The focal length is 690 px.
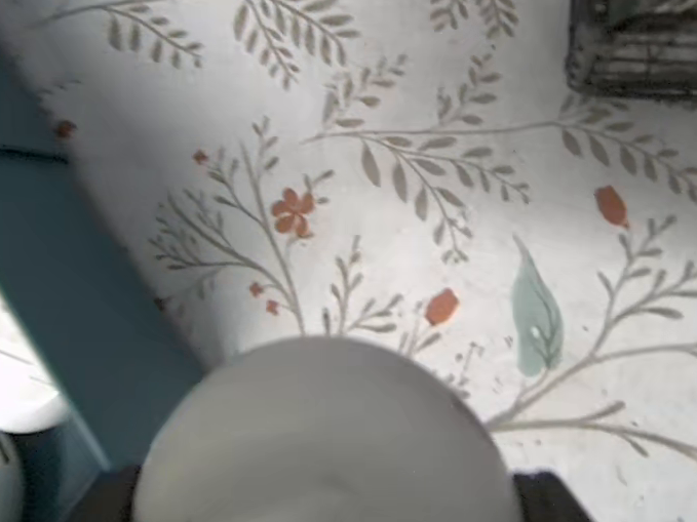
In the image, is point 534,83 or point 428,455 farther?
point 534,83

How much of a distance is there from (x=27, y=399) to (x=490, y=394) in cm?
12.4

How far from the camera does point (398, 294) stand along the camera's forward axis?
192mm

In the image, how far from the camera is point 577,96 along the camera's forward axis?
0.585 ft

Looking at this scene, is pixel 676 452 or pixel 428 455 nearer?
pixel 428 455

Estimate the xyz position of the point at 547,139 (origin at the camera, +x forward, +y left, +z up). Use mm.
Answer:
(181, -52, 31)

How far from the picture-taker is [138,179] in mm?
210

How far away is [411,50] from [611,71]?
0.05 meters

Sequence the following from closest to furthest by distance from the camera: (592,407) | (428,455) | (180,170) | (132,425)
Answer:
(428,455), (132,425), (592,407), (180,170)

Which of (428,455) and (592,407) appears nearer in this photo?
(428,455)

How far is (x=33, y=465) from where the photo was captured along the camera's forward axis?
222 millimetres

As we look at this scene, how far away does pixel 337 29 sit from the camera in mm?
192

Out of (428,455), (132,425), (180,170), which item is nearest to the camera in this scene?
(428,455)

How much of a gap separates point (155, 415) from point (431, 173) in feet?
0.29

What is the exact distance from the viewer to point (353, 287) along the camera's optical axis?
7.69 inches

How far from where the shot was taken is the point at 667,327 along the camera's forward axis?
17.7cm

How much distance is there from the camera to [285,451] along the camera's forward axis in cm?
8.2

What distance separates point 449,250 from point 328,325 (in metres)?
0.04

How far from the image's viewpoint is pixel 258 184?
201 millimetres

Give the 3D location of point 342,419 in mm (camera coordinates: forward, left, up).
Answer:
(83, 1, -16)

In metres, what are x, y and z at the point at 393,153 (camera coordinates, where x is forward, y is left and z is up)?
(0.191, -0.012, 0.029)

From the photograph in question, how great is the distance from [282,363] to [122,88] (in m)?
0.15

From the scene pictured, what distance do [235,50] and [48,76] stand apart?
0.214 ft
